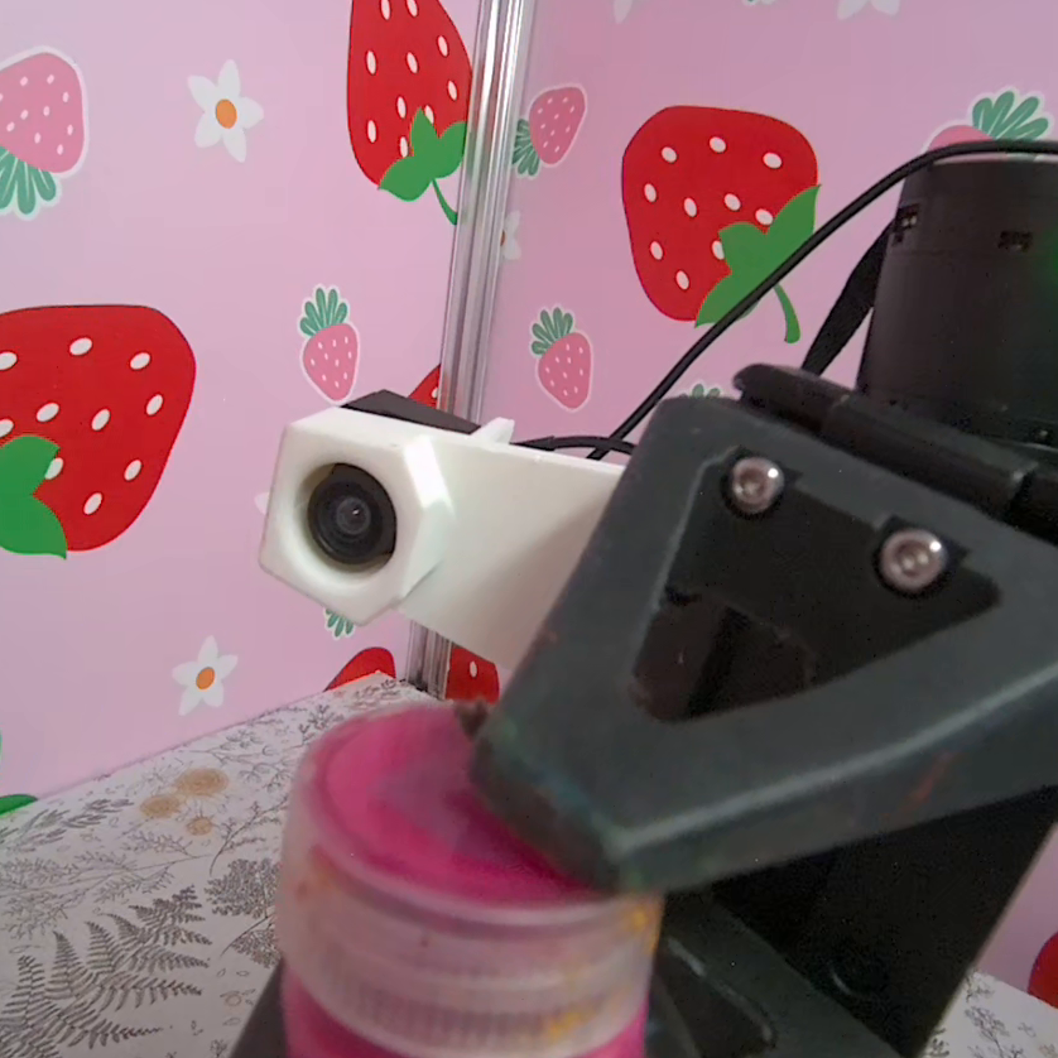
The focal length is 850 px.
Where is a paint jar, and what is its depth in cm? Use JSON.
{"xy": [465, 972], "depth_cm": 6.4}
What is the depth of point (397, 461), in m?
0.145
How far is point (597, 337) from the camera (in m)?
0.795
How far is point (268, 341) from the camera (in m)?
0.714
